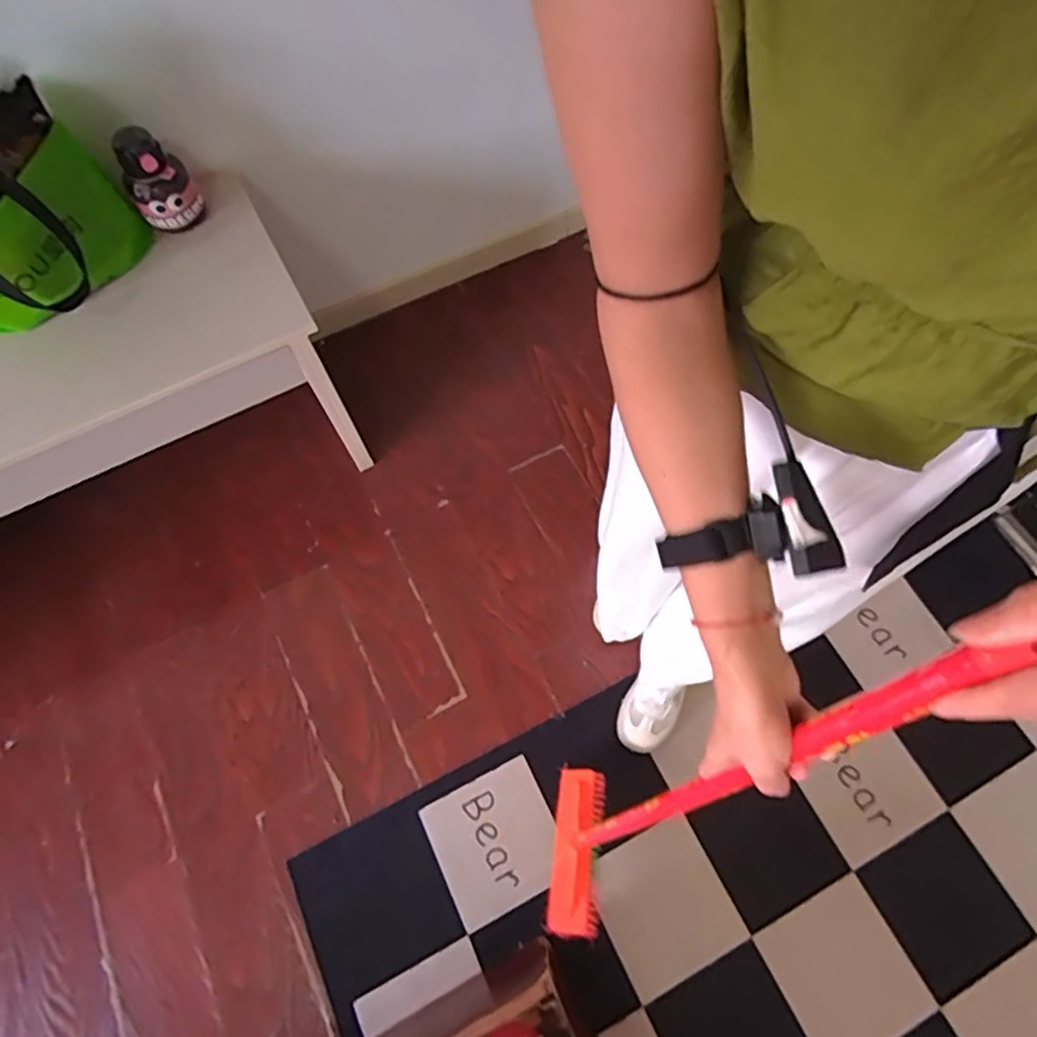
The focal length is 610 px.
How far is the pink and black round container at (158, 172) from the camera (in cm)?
100.4
